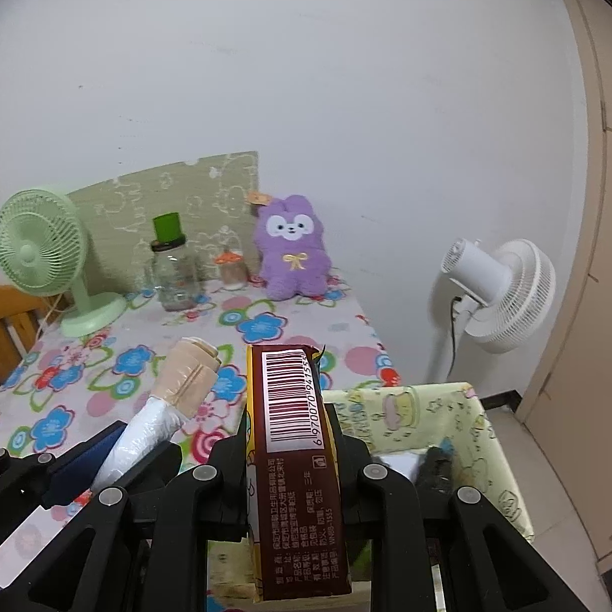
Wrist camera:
<question>If the box drawn around the green fan at (38, 231) is expanded until it covers the white fan at (508, 287) too, which vertical edge of the box stays where it was, the left or right one? Answer in JSON.</question>
<answer>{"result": "left"}</answer>
<question>Which statement about distance from the camera is false: the green fan at (38, 231) is nearer or the white fan at (508, 287) is nearer? Answer in JSON.</question>
<answer>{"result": "the white fan is nearer"}</answer>
<question>If you reflected this image in a mirror held along its bottom edge, would the reflection show the white fan at (508, 287) to the left or right of the green fan at (38, 231)? Answer in JSON.</question>
<answer>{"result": "right"}</answer>
<question>Advising a photographer using on-camera flash on two matching objects: which risks being overexposed, the white fan at (508, 287) or the green fan at (38, 231)? Answer in JSON.</question>
<answer>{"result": "the green fan"}</answer>
